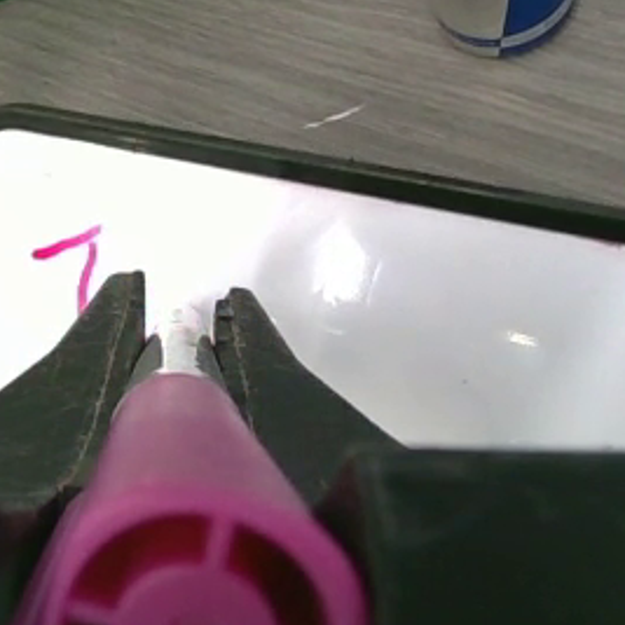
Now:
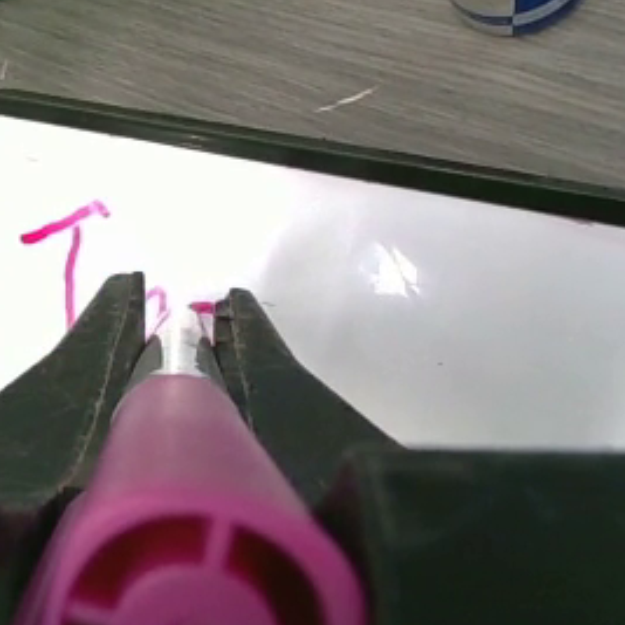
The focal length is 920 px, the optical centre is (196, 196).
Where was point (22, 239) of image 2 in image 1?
[34, 255]
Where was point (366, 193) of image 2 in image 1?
[392, 212]
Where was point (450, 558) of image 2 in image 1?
on the gripper
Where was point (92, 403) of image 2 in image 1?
on the gripper
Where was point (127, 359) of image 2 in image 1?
on the gripper
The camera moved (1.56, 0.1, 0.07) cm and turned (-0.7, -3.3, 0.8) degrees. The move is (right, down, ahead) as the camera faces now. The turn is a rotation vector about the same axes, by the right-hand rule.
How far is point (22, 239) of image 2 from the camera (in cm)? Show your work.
In image 1: (34, 255)
Lens distortion: small
With the camera's turn undone = (34, 255) rotated by (0.7, 3.3, -0.8) degrees = (89, 245)
Shift in x = 89 − 22 = 67 px
Pixels from centre = 89 − 196 = -107 px
Depth = (focal length × move right − pixels from centre × move ahead) ÷ shift = (920 × 1.56 − (-107) × 0.07) ÷ 67 = (1435.2 − (-7.49)) ÷ 67 = 1442.69 ÷ 67 = 21.5 cm
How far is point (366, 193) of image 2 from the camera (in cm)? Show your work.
In image 1: (392, 212)
Lens distortion: small
With the camera's turn undone = (392, 212) rotated by (0.7, 3.3, -0.8) degrees = (448, 198)
Shift in x = 448 − 366 = 82 px
Pixels from centre = 448 − 196 = 252 px
Depth = (focal length × move right − pixels from centre × move ahead) ÷ shift = (920 × 1.56 − 252 × 0.07) ÷ 82 = (1435.2 − 17.64) ÷ 82 = 1417.56 ÷ 82 = 17.3 cm
